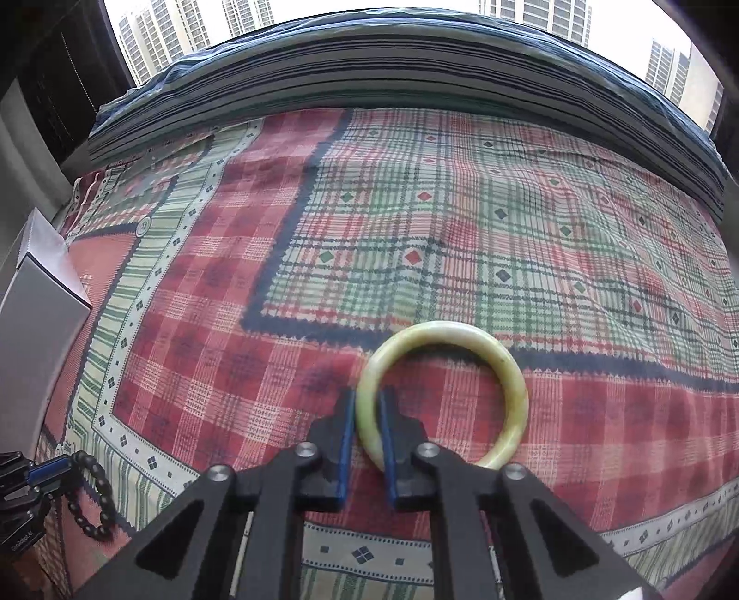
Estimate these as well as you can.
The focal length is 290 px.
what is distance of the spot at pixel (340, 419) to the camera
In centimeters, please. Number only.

10.0

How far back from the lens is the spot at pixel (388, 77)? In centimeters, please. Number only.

21.8

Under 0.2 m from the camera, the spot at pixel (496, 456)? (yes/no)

yes

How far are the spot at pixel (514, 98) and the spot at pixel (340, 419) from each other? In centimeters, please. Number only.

32.7

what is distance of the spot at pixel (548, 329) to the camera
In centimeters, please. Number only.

12.9

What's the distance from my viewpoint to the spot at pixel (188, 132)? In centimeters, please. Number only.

29.0

